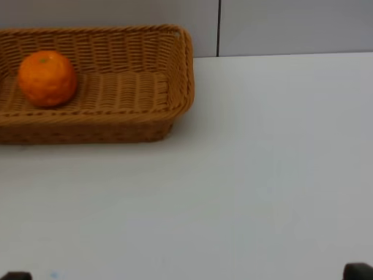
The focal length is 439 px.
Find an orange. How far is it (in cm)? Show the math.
Position in the image: (47, 77)
Endpoints: (17, 79), (77, 79)
Size in pixels = 77 − 17 = 60 px
Physical size ≈ 7.5 cm
Depth = focal length × physical size ÷ size in pixels = 439 × 7.5 ÷ 60 = 54.9 cm
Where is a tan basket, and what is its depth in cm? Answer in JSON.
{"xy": [158, 127], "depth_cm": 51.6}
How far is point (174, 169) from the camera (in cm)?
52.2
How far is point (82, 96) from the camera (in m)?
0.610
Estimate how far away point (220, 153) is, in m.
0.537
